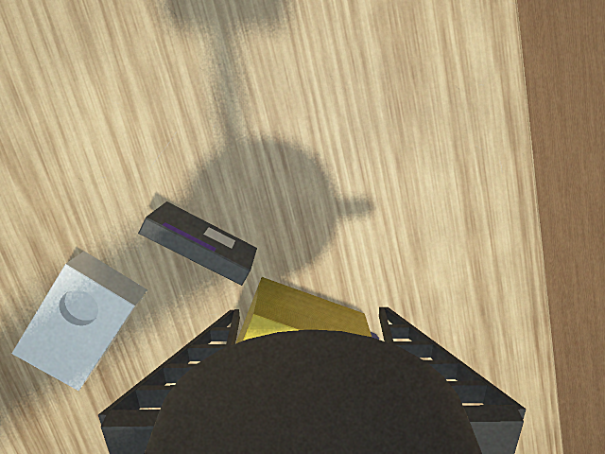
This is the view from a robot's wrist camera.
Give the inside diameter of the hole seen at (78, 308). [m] 0.023
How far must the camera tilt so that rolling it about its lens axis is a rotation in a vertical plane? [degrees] 75
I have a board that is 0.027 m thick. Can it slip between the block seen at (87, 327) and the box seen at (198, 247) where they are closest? yes
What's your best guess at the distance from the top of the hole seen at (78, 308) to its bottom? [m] 0.007
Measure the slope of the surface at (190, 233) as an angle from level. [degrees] 90
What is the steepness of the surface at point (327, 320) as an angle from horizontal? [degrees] 90
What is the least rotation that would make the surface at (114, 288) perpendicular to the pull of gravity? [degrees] 89
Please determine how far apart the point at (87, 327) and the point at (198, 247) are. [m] 0.093
